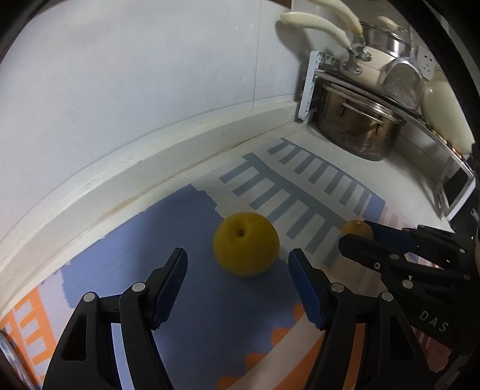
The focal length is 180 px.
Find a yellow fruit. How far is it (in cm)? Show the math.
Location: (245, 240)
Opposite edges: (214, 252), (277, 235)
Apparent span = √((277 - 214)² + (252 - 235)²) = 65 px
Physical span ≈ 4.6 cm
Depth = focal length · physical span / apparent span = 180 · 4.6 / 65 = 12.7 cm
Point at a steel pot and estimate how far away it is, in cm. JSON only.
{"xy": [364, 127], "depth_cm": 24.6}
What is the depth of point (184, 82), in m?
0.169
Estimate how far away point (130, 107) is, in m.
0.144
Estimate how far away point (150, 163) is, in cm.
18.7
